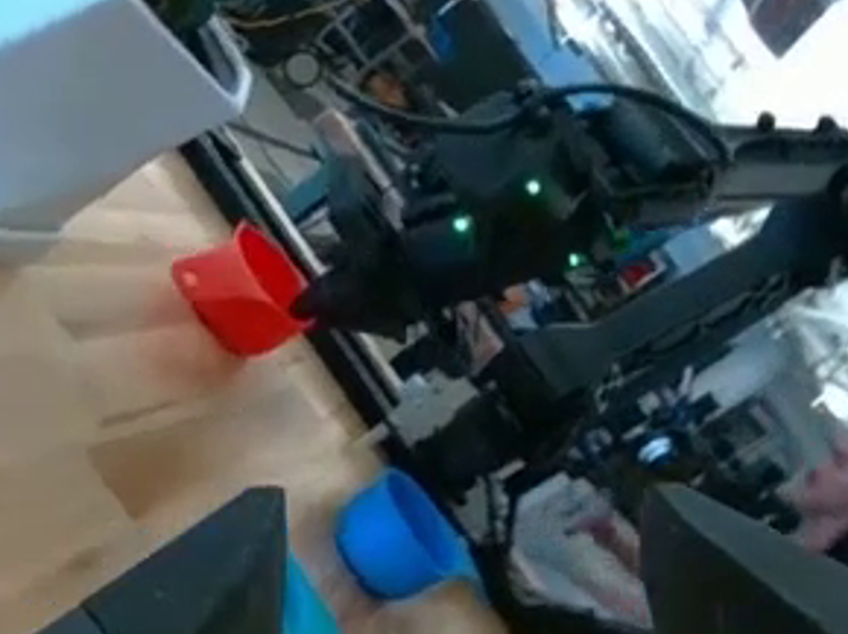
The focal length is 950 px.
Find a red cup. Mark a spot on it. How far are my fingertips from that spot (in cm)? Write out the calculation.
Where the fingertips would meet: at (476, 533), depth ≈ 11.0 cm
Red cup: at (238, 281), depth ≈ 60.1 cm
Ahead = object depth − fingertip depth = 60.1 − 11.0 = 49.1 cm
Right of the fingertips ≈ -10.6 cm
Down from the fingertips ≈ -7.3 cm
Straight-line distance = √(ahead² + right² + down²) = √(49.1² + (-10.6)² + (-7.3)²) = 50.8 cm
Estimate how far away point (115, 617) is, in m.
0.073
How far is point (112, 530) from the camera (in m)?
0.388
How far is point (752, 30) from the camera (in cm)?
453.5
